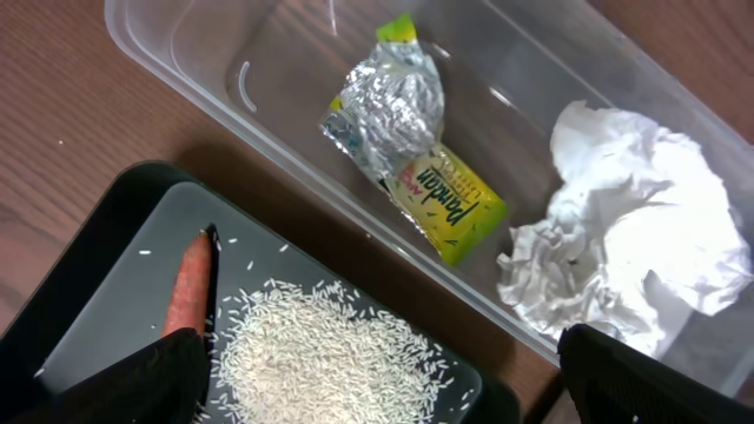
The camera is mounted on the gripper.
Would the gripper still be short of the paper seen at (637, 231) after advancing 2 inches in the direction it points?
Yes
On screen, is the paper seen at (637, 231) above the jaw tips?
Yes
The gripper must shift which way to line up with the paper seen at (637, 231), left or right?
right
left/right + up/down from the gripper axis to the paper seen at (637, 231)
Right by 5.6 inches, down by 1.1 inches
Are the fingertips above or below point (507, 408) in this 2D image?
Above
